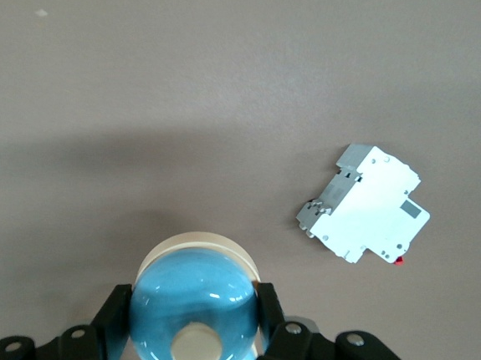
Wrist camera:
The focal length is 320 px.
gripper aperture needed for the white breaker (inches)? Tell me briefly. About 2.7 inches across.
Estimate the camera's range to the white breaker. (in inches) Tell me briefly. 8.7 inches.
what depth is the blue bell at
(in inches) Tell me briefly. I'd estimate 5.0 inches.
